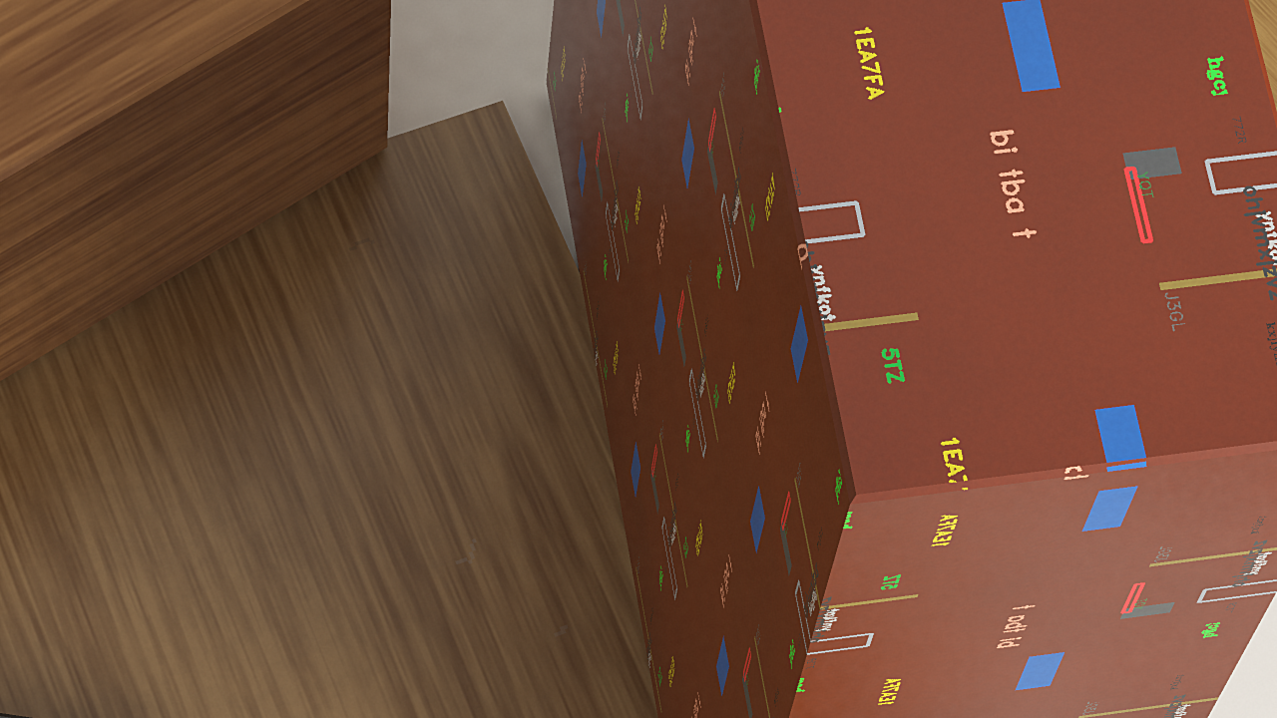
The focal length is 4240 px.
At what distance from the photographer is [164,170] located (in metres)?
0.683

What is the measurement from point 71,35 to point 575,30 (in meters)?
0.084

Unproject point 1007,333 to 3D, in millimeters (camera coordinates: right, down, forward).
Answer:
(43, -3, 498)

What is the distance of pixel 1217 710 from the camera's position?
702 millimetres

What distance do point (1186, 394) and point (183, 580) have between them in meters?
0.246

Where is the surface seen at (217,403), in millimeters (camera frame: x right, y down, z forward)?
(-71, 7, 711)

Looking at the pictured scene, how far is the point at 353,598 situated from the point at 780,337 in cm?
19.1

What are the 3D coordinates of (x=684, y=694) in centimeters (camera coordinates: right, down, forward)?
(0.7, 5.2, 65.5)

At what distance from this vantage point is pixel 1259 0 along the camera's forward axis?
5.690ft

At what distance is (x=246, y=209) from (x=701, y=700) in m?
0.134

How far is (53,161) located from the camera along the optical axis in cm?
65.6

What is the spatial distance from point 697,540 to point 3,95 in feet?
0.431

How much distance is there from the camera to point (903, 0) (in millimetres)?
516

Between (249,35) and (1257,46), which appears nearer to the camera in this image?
(1257,46)

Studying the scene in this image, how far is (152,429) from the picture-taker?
70.8cm

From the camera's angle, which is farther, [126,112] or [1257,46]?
[126,112]

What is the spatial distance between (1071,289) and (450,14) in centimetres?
26.5

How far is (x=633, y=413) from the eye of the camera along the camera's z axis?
2.218 feet

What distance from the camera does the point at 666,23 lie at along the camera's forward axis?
587mm

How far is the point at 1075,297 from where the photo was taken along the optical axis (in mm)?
501
